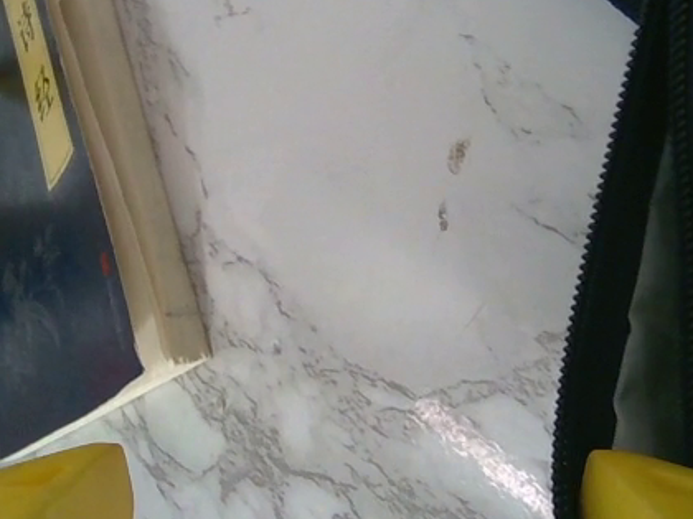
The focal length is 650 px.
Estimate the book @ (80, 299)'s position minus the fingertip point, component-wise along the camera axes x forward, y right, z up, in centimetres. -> (11.8, -9.0, 1.4)
